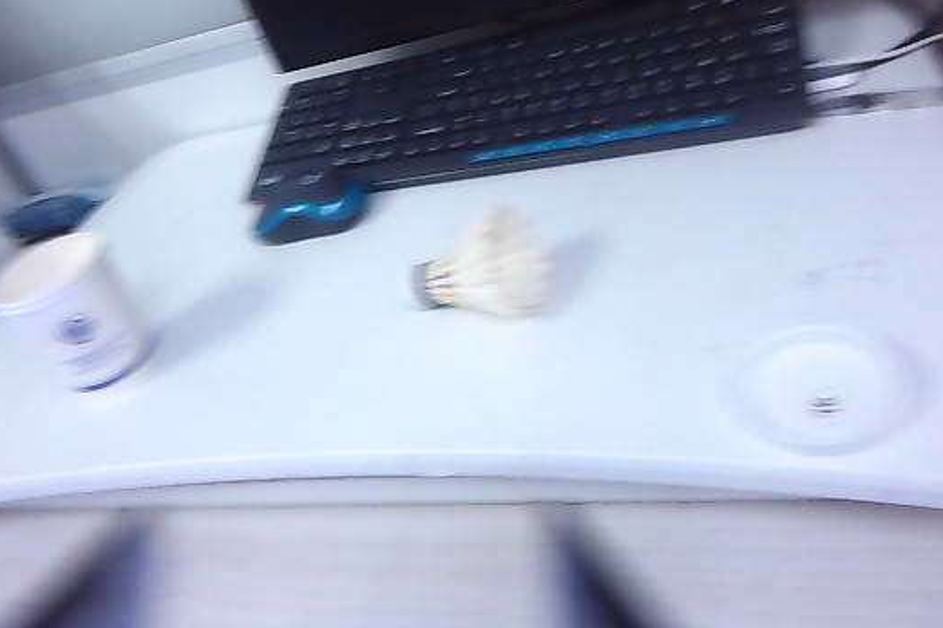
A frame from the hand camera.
[INFO] tool tip to the badminton along axis (m): 0.30
[INFO] left/right shift for the badminton (m; positive means right): +0.03
